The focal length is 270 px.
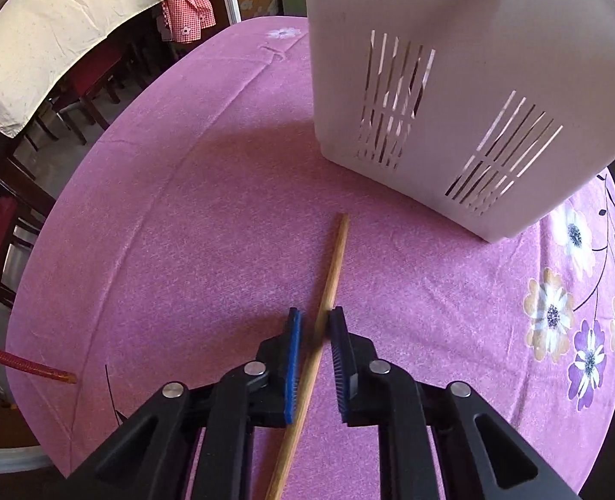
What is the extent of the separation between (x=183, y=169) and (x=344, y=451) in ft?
0.665

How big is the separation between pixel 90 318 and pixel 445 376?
22.5 centimetres

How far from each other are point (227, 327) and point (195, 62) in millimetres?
293

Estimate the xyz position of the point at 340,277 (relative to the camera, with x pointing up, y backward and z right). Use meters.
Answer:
(-0.014, -0.137, 0.017)

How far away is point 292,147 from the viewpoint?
0.170 meters

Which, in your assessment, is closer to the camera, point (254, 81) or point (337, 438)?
point (337, 438)

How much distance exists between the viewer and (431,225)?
145 millimetres

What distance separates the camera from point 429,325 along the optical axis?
124mm

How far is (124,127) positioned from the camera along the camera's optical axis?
198 millimetres

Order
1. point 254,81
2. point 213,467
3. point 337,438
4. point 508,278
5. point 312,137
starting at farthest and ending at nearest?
point 254,81 > point 312,137 > point 508,278 > point 337,438 > point 213,467

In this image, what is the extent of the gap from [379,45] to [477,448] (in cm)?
12.9

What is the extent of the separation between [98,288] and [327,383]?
0.161 metres

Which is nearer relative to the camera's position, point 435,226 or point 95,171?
point 435,226

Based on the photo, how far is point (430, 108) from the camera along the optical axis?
0.285 ft

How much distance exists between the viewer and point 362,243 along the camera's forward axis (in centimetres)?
14.3

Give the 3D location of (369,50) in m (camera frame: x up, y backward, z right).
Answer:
(0.076, -0.077, 0.023)

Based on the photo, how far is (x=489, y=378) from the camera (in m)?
0.110

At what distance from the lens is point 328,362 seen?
12.2 cm

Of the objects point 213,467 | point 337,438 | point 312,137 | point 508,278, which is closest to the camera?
point 213,467

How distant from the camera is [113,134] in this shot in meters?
0.197

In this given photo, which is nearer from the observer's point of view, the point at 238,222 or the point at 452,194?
the point at 452,194

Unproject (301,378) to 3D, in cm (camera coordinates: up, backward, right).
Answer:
(-6.3, -11.9, -0.3)

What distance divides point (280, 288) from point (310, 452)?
0.089 m
